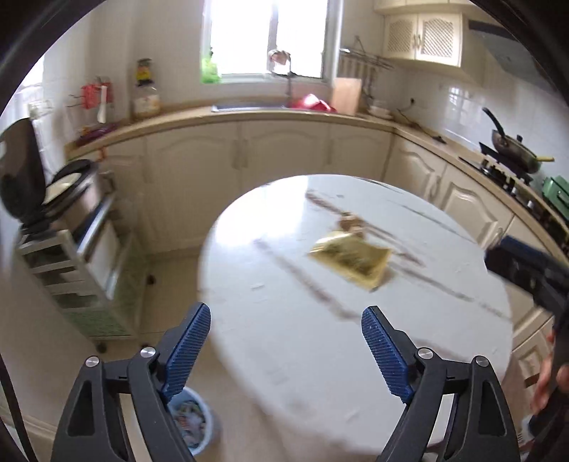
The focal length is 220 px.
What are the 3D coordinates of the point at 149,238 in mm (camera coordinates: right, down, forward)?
(-728, -52, 1049)

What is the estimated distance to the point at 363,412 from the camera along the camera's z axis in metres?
0.166

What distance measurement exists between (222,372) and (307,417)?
0.766 metres

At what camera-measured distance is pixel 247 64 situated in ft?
3.607

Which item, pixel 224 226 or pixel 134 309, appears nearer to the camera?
pixel 224 226

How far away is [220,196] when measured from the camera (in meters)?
1.026

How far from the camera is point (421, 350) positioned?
0.244 feet

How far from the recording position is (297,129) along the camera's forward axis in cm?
91.5

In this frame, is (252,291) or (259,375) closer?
(259,375)

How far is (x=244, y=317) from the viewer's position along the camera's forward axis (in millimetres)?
243

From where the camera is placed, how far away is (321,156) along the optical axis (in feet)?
3.403

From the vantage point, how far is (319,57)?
117.9 cm

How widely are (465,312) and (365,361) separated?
19.4cm

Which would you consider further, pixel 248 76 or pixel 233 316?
pixel 248 76

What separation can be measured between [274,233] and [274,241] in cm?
1.9

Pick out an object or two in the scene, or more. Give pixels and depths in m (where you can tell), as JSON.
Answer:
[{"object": "small brown scrap", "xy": [350, 224], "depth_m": 0.331}, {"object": "pale blue bin", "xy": [194, 423], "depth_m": 0.529}, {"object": "counter", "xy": [249, 117], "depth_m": 0.821}, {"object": "pan", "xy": [516, 153]}, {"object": "round white marble table", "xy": [320, 355], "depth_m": 0.213}, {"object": "cooker", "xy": [71, 220]}]

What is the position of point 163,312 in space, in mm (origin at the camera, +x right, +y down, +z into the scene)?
(-608, 315, 969)

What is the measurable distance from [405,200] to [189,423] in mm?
922
